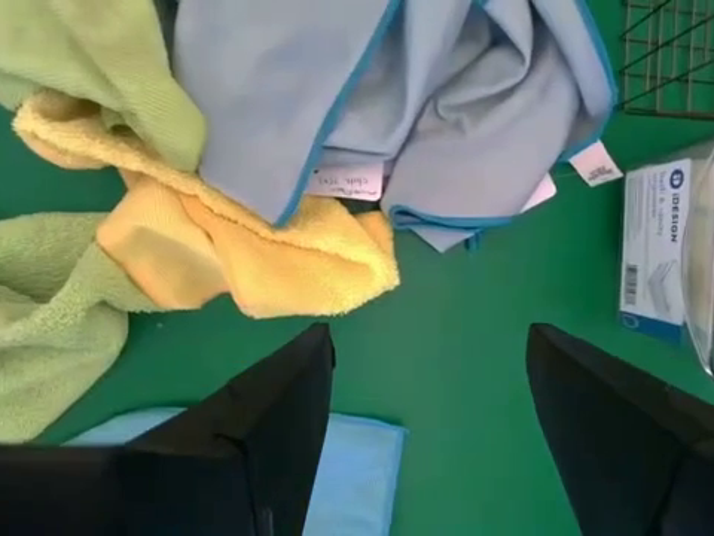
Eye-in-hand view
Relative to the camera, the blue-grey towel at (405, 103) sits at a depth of 28.0 cm.
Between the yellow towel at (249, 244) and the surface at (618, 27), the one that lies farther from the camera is the surface at (618, 27).
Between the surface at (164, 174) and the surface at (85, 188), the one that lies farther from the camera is the surface at (85, 188).
